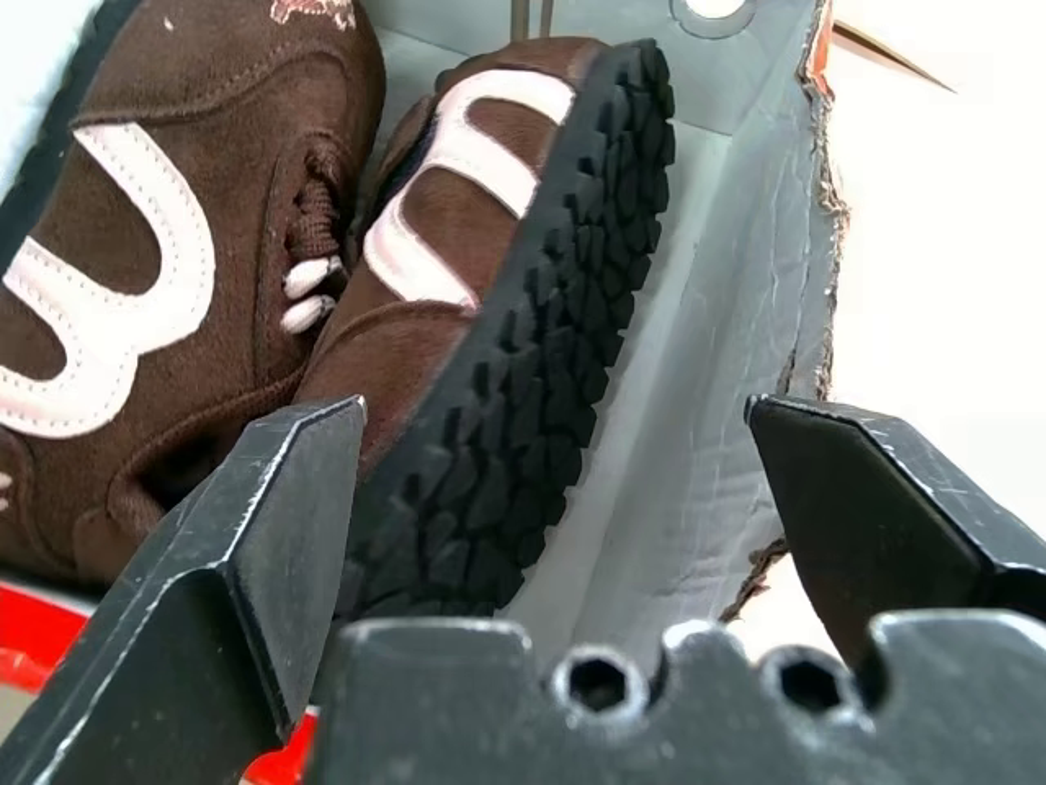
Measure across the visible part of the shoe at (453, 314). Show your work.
Physical span ≈ 7.0 cm
Edge pixels: (352, 280), (610, 367)
Span in pixels = √((610 − 352)² + (367 − 280)²) = 272 px
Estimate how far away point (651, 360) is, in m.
0.210
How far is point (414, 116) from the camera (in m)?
0.157
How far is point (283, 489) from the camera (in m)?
0.070
